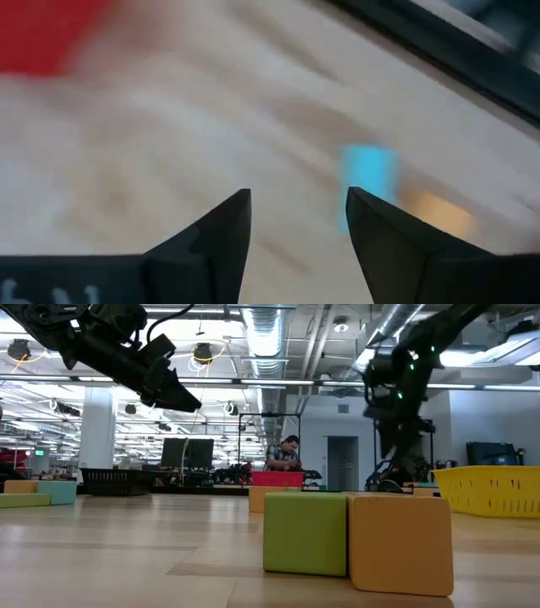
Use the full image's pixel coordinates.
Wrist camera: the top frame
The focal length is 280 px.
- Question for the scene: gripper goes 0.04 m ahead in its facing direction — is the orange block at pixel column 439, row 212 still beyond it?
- Yes.
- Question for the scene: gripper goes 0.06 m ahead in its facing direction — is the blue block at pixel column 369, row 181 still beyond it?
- Yes.
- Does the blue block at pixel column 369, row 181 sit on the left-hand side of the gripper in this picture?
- No.
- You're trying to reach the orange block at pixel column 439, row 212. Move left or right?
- Right.
